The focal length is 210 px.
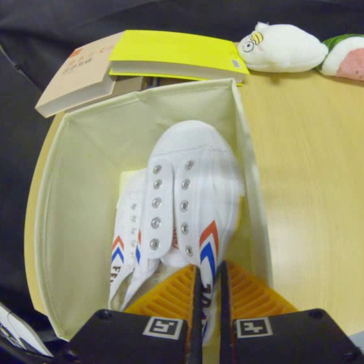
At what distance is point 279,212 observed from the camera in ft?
0.84

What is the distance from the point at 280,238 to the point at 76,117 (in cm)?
30.4

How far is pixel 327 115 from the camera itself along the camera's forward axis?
0.30 metres

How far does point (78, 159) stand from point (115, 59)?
0.22m

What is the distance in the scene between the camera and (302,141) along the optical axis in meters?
0.29

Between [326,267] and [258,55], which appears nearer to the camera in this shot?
[326,267]

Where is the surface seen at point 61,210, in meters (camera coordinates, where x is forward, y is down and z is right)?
(0.188, 0.034, -0.127)

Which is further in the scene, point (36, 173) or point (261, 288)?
point (36, 173)

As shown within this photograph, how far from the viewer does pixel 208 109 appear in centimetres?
19.5

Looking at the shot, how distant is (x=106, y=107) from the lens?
0.635 feet

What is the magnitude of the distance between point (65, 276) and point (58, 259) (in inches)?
0.93

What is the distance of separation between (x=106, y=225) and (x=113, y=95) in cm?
24.4

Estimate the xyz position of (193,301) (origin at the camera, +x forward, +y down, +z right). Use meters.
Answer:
(0.092, 0.073, 0.003)

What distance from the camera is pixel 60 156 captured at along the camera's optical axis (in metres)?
0.19

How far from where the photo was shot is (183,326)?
0.07m

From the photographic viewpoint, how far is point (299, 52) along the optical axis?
276mm

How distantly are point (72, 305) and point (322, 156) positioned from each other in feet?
1.35

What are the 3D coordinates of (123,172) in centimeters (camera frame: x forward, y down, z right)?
(31.3, -1.5, -9.0)

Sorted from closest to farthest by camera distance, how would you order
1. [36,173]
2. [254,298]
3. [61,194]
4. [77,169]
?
[254,298] → [61,194] → [77,169] → [36,173]

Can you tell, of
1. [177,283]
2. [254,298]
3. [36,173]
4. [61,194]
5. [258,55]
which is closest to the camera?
[254,298]

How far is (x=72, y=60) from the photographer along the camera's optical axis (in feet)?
1.25

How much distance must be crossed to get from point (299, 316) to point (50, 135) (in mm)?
554

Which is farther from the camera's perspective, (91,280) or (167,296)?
(91,280)
